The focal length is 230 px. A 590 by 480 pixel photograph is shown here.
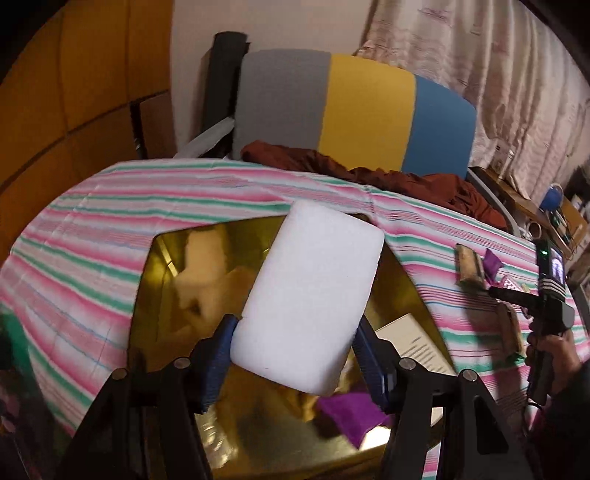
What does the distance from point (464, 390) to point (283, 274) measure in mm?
95

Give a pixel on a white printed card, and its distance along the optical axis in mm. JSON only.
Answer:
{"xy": [416, 343], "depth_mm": 167}

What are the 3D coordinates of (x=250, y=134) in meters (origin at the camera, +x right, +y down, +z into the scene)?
(-0.186, -0.539, 0.873)

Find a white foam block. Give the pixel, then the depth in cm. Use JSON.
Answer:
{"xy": [309, 295], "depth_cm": 10.7}

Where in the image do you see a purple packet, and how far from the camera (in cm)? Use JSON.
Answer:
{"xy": [350, 413], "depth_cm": 13.7}

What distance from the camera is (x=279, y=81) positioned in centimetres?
72.9

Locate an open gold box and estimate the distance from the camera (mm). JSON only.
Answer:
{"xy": [166, 280], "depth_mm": 254}

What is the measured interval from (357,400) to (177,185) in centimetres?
46.8

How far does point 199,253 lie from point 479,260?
454 mm

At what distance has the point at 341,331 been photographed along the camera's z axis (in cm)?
10.2

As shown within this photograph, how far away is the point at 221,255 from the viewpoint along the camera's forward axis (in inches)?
9.20

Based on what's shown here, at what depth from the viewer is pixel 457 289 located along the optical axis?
28.6 centimetres

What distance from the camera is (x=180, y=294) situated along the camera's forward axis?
0.674ft

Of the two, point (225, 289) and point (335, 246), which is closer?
point (335, 246)

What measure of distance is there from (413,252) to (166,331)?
36.5 cm

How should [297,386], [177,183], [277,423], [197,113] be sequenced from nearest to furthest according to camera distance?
[297,386], [277,423], [177,183], [197,113]

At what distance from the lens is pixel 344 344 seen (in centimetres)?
10.0

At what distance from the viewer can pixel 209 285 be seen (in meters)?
0.20

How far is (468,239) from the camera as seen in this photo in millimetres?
390

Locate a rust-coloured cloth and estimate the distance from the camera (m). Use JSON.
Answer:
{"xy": [368, 173], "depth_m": 0.476}

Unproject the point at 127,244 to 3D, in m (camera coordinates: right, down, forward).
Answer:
(-0.265, -0.022, 0.292)

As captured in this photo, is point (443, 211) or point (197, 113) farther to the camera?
point (197, 113)
